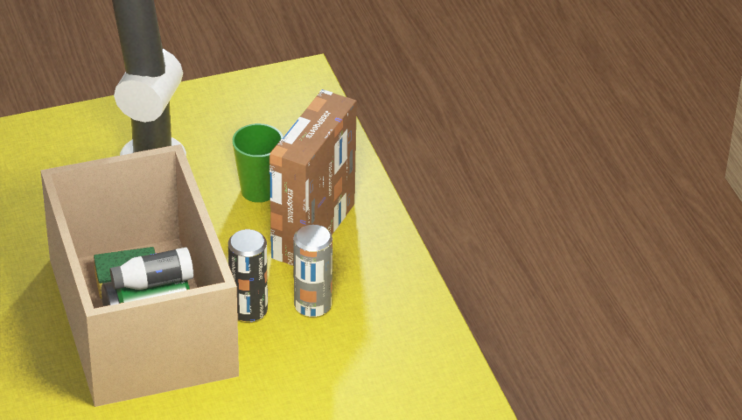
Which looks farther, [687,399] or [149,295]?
[687,399]

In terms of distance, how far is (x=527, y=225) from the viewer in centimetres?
447.6

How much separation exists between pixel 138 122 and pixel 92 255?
208 mm

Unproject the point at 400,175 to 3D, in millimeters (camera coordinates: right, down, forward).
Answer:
(59, -70, 4580)

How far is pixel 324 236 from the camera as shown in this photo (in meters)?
3.095

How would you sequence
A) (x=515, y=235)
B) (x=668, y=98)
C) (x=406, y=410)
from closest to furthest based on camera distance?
(x=406, y=410) < (x=515, y=235) < (x=668, y=98)

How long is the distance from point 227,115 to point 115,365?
619mm

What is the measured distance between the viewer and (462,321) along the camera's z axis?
316.8 centimetres

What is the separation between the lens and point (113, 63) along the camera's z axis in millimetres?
4831

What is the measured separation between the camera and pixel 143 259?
3.060 meters

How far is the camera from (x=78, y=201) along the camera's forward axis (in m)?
3.174

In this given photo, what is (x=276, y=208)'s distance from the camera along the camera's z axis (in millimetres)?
3186

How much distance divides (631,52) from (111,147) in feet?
5.791

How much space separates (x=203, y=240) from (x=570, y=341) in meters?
1.324

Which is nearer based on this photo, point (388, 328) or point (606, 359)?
point (388, 328)

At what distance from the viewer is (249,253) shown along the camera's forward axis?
10.070ft

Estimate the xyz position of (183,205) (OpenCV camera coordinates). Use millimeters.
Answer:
(-264, -7, 3187)
